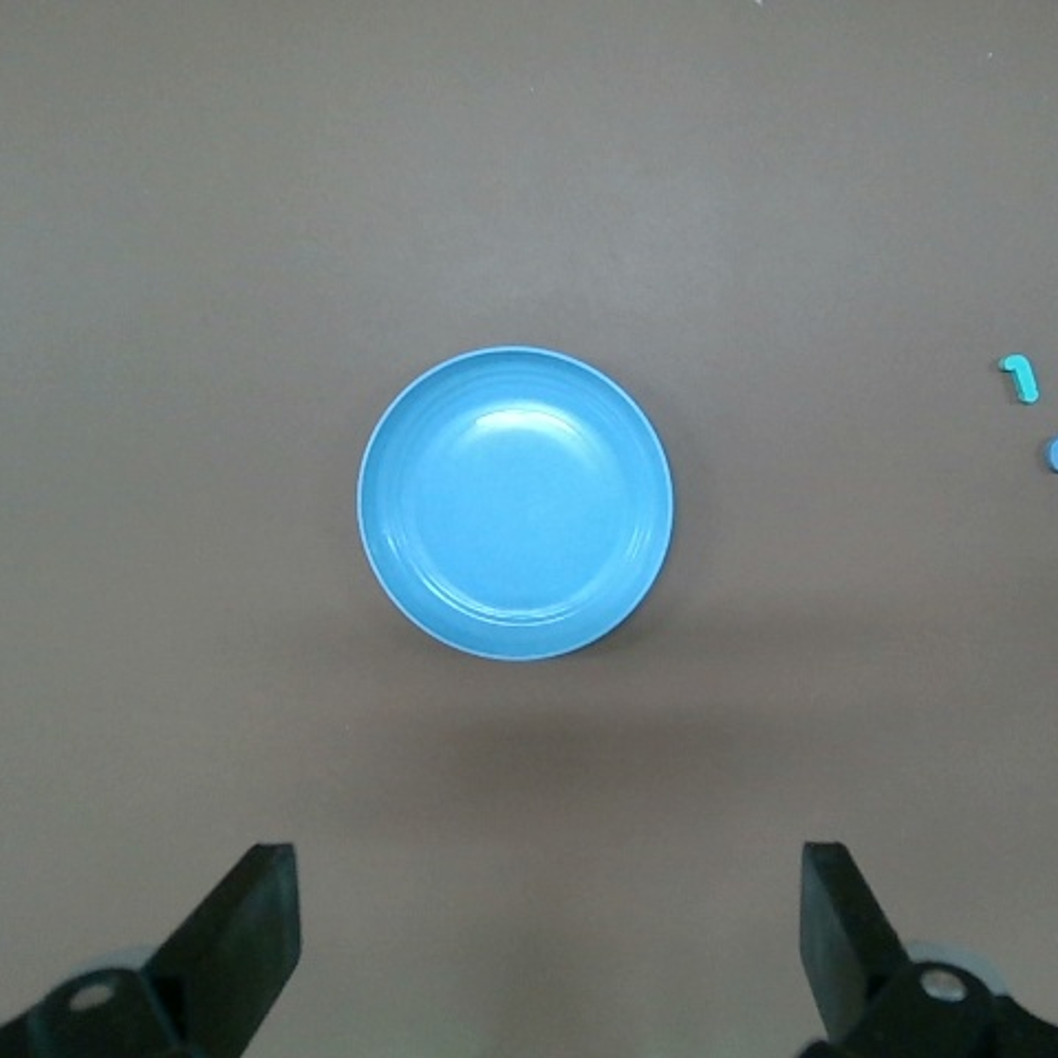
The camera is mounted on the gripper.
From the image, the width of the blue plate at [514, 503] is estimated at 19.9 cm.
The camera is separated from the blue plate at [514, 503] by 55.3 cm.
